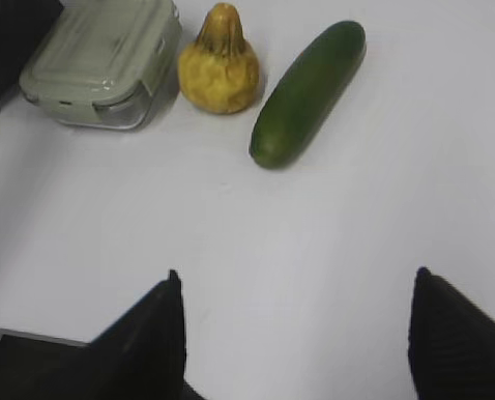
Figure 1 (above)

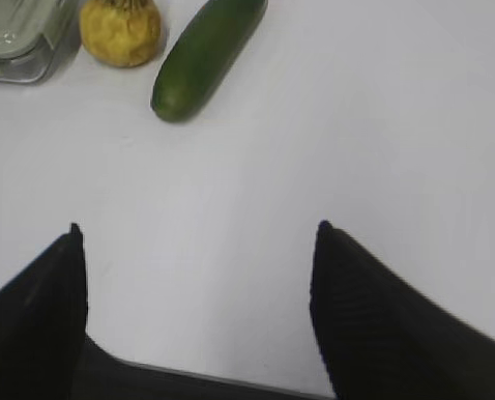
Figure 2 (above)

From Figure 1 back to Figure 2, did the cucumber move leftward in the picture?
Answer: yes
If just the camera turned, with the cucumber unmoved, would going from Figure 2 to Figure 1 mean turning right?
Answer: no
